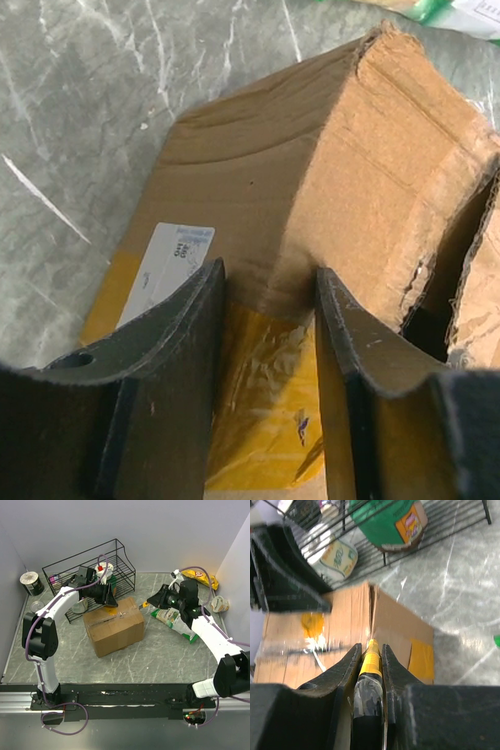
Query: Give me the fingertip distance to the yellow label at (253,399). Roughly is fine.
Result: approximately 4 centimetres
